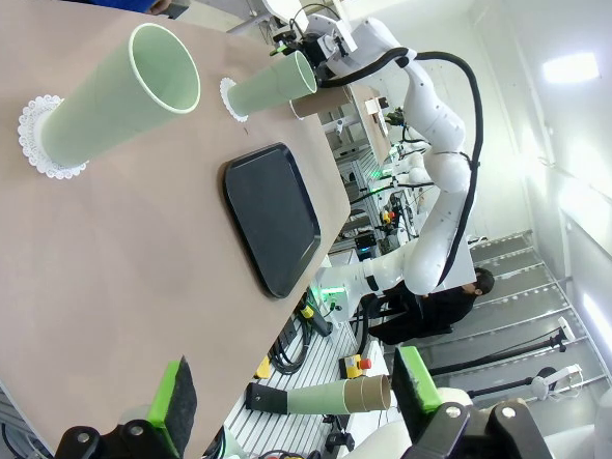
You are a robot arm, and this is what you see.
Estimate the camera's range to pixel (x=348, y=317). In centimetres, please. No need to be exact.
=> 124 cm
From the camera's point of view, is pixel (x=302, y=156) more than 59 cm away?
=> Yes
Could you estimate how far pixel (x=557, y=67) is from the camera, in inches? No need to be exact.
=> 114 in
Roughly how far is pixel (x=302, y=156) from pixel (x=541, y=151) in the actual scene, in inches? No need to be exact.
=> 155 in
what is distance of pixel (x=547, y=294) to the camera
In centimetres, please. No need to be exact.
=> 380 cm
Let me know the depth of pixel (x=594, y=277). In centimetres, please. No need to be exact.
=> 319 cm
